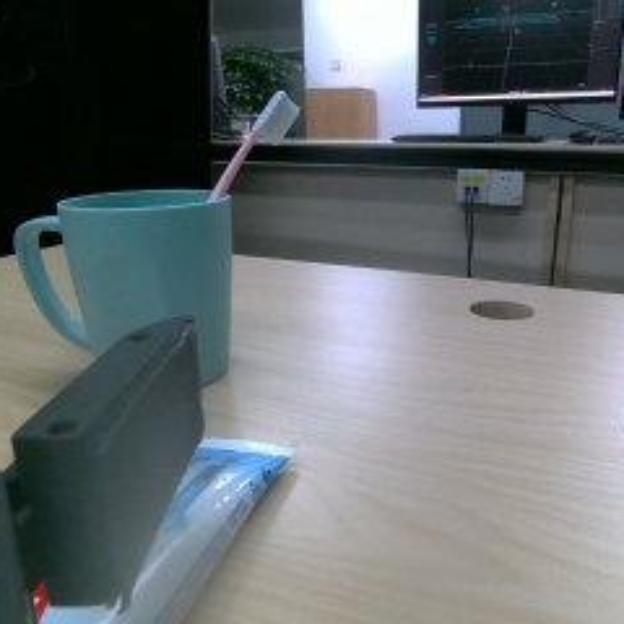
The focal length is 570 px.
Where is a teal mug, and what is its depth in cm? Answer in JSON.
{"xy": [144, 237], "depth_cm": 26.5}
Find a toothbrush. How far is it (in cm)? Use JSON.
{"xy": [274, 120], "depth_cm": 32.1}
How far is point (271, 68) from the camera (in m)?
2.32
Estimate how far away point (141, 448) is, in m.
0.07
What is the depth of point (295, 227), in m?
1.70
